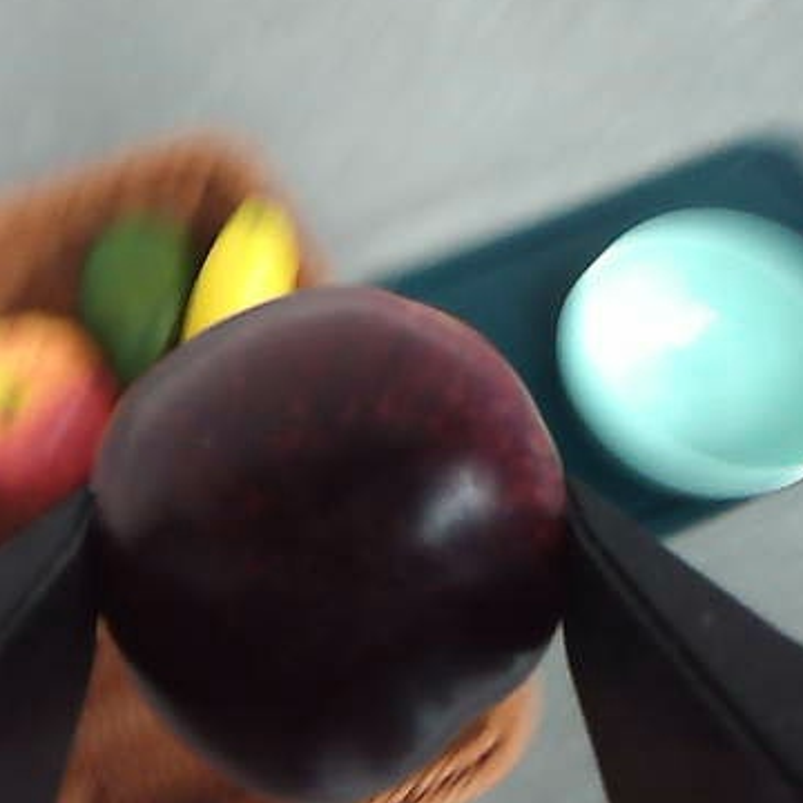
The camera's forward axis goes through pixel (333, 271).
What would the coordinates of the red apple be in the camera's reference frame (x right, y down, z forward), in inches?
(-4.7, 2.0, 15.2)
How far is the plum from the fingertips along the camera's axes (x right, y down, z forward)? Express x, y, z in inches as the signed offset from the fingertips to it.
(-0.1, -0.1, -1.2)
